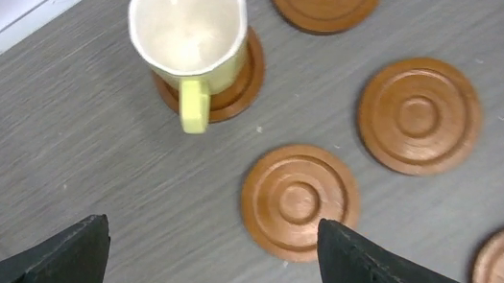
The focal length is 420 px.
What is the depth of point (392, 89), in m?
0.384
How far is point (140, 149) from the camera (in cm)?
41.4
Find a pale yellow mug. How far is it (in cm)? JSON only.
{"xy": [189, 18], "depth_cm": 32.6}
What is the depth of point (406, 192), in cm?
38.9
